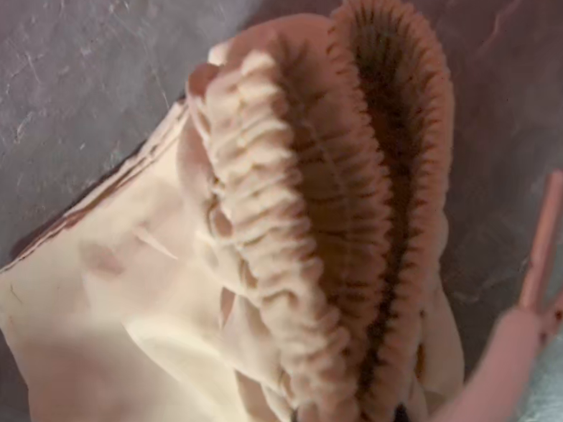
Q: i need the depth for the point at <373, 396>
Report lengths in centimeters. Digits only.
A: 8.7
Q: I'd like the distance from the camera to the point at <183, 326>. Report lengths in centimeters. Digits only.
A: 32.4
Q: Is the point at <17, 185> less than 100 cm out from the lens?
A: Yes
Q: How much more depth does the point at <179, 341> have than the point at <472, 48>, in centimeters? Digits only.
A: 14.0
